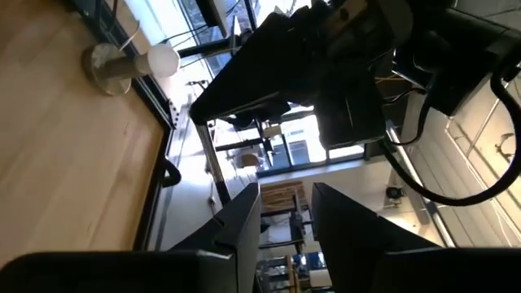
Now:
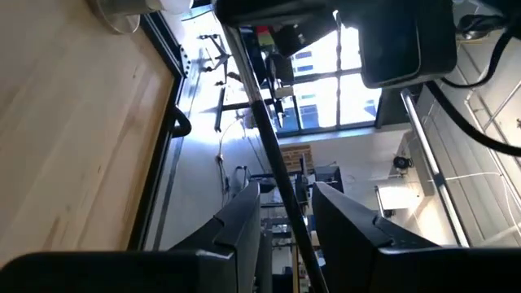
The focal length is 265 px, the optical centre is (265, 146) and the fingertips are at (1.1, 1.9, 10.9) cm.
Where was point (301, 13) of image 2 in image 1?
[264, 98]
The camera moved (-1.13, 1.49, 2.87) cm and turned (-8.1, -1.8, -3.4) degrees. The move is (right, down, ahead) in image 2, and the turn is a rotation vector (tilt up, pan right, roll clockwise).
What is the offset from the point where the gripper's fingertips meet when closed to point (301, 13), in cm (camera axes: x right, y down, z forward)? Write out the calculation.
In image 1: (264, 98)
Lens distortion: small
Without the rotation = (264, 98) rotated by (8.1, 1.8, 3.4) degrees = (277, 58)
Parallax in y = 58 - 13 = 45 px
Pixels from centre = 58 - 146 = -88 px
Depth = (focal length * move down - pixels from centre * move ahead) / parallax = (265 * 1.49 - (-88) * 2.87) / 45 = (394.85 - (-252.56)) / 45 = 647.41 / 45 = 14.4 cm
Right of the camera = (x - centre x) * depth / focal length = (301 - 265) * 14.4 / 265 = 2.0 cm
Down from the camera = (y - centre y) * depth / focal length = (13 - 146) * 14.4 / 265 = -7.2 cm
Offset = (right, down, depth) - fingertips = (2.0, -7.2, 14.4) - (1.1, 1.9, 10.9) = (0.9, -9.1, 3.5) cm
Between the fingers? no
